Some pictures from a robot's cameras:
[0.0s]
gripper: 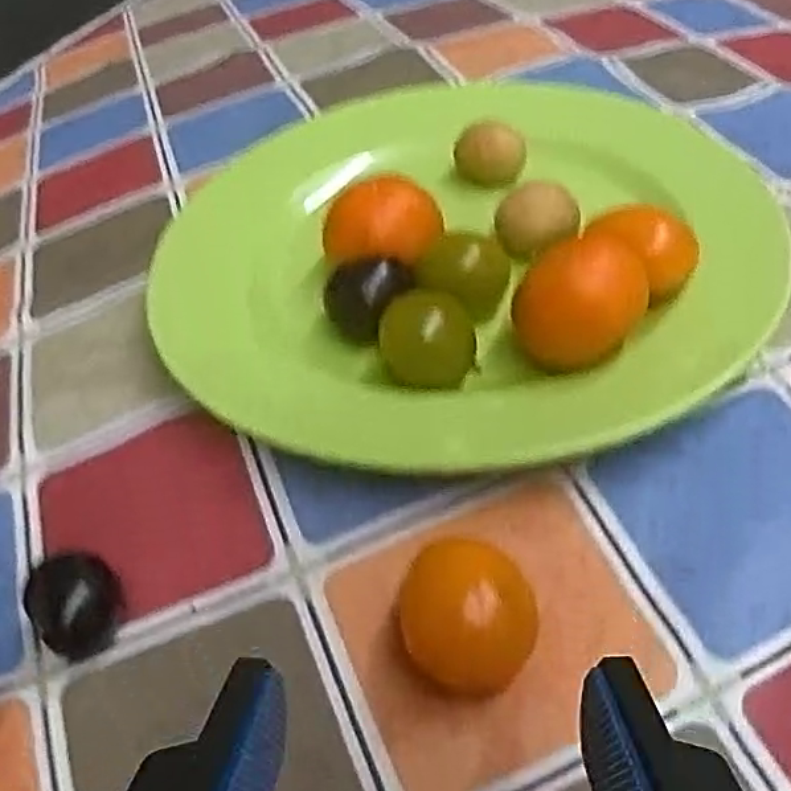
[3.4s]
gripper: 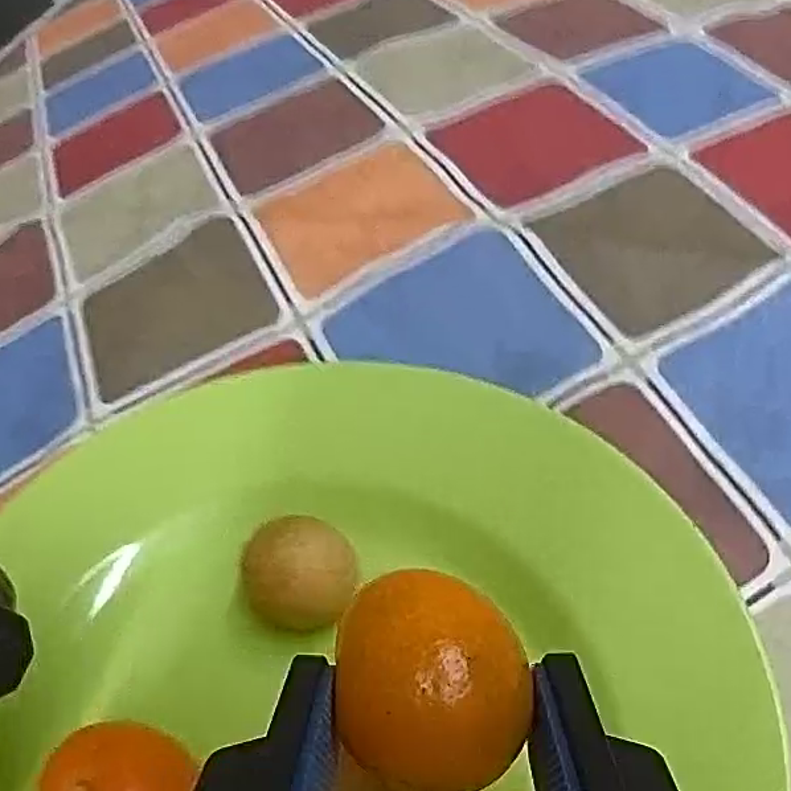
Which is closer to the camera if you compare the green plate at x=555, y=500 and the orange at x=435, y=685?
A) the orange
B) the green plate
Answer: A) the orange
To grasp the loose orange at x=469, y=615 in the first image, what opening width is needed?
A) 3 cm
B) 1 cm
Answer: A) 3 cm
